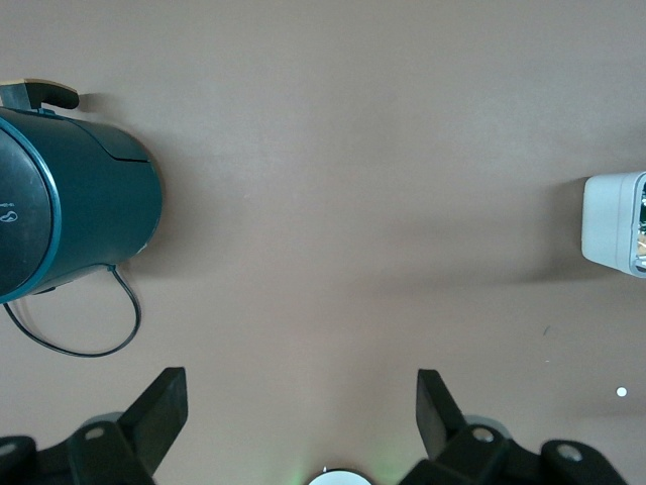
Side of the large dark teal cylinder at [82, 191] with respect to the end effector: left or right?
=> left
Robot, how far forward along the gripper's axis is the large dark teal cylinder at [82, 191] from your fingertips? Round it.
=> approximately 11 inches
